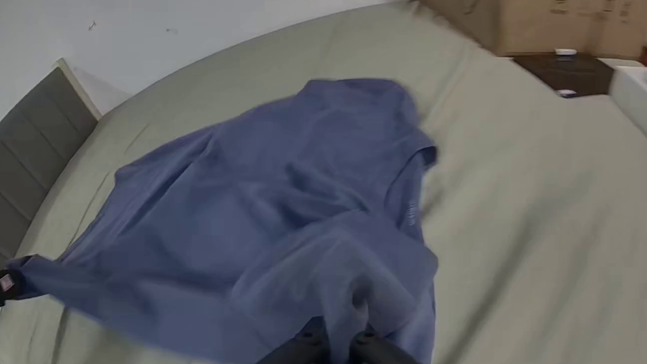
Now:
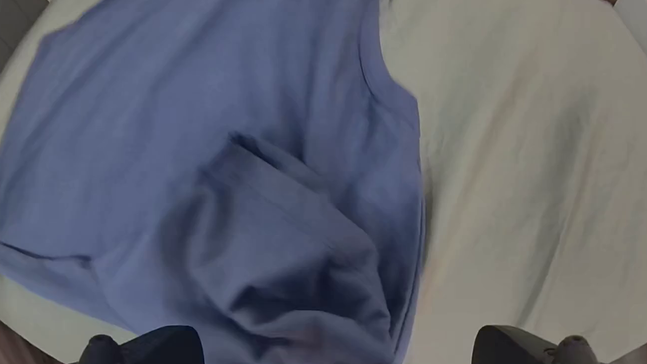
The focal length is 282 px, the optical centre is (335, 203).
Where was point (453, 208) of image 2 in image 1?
[498, 335]
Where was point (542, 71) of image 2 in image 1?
[552, 204]
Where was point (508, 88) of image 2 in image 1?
[528, 231]
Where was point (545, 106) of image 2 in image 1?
[557, 236]
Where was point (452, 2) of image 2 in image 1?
[476, 158]
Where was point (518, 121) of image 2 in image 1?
[538, 256]
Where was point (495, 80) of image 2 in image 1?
[518, 227]
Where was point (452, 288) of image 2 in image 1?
out of view
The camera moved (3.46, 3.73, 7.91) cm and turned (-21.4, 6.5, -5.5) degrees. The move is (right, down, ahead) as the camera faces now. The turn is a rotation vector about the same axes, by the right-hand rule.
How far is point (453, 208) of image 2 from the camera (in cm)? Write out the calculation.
In image 1: (498, 335)
Lens distortion: too large to triangulate
Estimated depth: about 15.3 cm
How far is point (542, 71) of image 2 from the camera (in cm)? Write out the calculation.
In image 1: (552, 204)
Lens distortion: too large to triangulate
Estimated depth: about 17.7 cm
